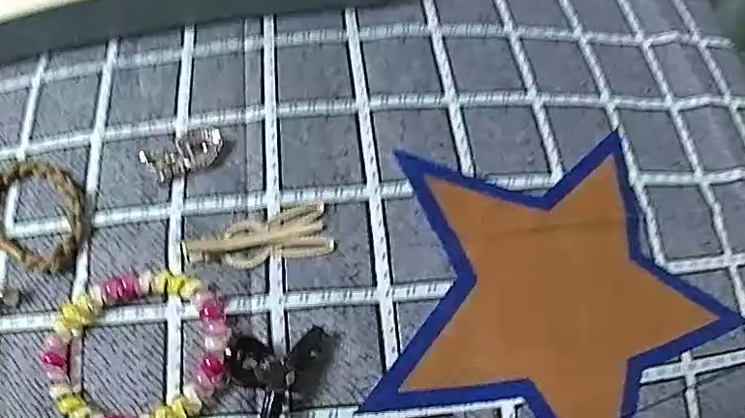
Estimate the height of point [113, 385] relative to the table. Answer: 0.000 m
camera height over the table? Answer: 0.202 m
